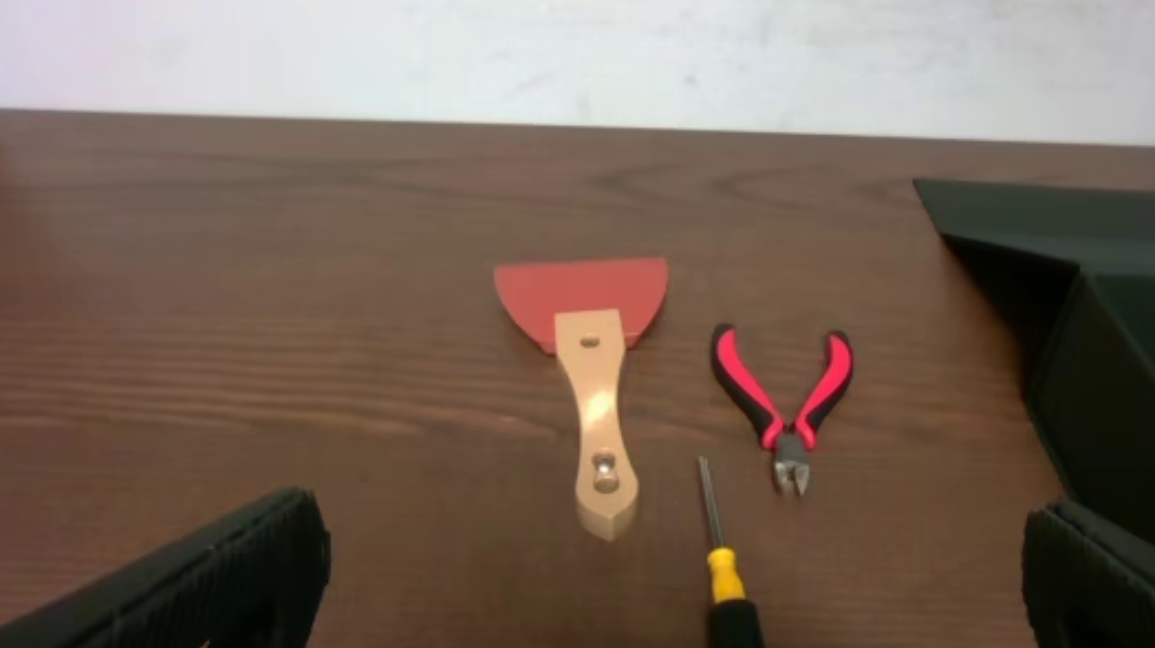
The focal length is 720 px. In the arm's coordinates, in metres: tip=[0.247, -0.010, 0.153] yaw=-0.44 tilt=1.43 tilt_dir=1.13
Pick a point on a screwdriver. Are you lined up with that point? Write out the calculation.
Screwdriver: at (735, 633)
Spot straight below the gripper: below the image
Offset right in the image ≈ 0.025 m
Offset up in the image ≈ 0.072 m
Image right, in the arm's axes = (cos(yaw), sin(yaw)) = (cos(-0.44), sin(-0.44)) = (0.905, -0.426)
Image up, in the arm's axes = (-sin(yaw), cos(yaw)) = (0.426, 0.905)
Move = offset right × image right + offset up × image up = 0.025 × (0.905, -0.426) + 0.072 × (0.426, 0.905) = (0.053, 0.055) m
Goal = tip + move = (0.247, -0.010) + (0.053, 0.055) = (0.300, 0.045) m
Distance to move = √(0.053² + 0.055²) = 0.076 m
Lined up (within 0.02 m)? 0.076 ≥ 0.02, so no
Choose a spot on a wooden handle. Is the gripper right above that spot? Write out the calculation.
Wooden handle: at (589, 331)
Spot straight below the gripper: below the image
Offset right in the image ≈ -0.042 m
Offset up in the image ≈ 0.227 m
Image right, in the arm's axes = (cos(yaw), sin(yaw)) = (cos(-0.44), sin(-0.44)) = (0.905, -0.426)
Image up, in the arm's axes = (-sin(yaw), cos(yaw)) = (0.426, 0.905)
Move = offset right × image right + offset up × image up = -0.042 × (0.905, -0.426) + 0.227 × (0.426, 0.905) = (0.059, 0.223) m
Goal = tip + move = (0.247, -0.010) + (0.059, 0.223) = (0.306, 0.213) m
Distance to move = √(0.059² + 0.223²) = 0.231 m
Lined up (within 0.02 m)? 0.231 ≥ 0.02, so no
